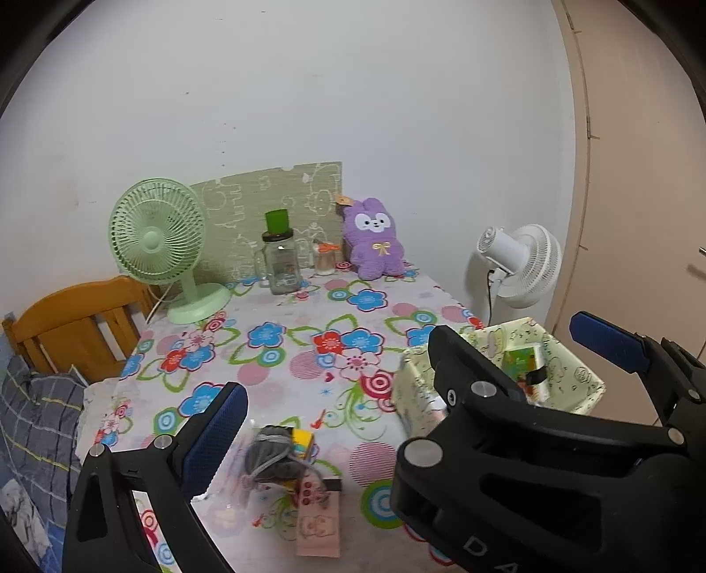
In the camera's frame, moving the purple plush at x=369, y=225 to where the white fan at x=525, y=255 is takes 499 mm right, 39 mm down and 72 mm forward.
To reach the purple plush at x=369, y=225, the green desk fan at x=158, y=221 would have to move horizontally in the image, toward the right.
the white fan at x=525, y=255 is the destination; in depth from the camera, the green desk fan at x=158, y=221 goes farther
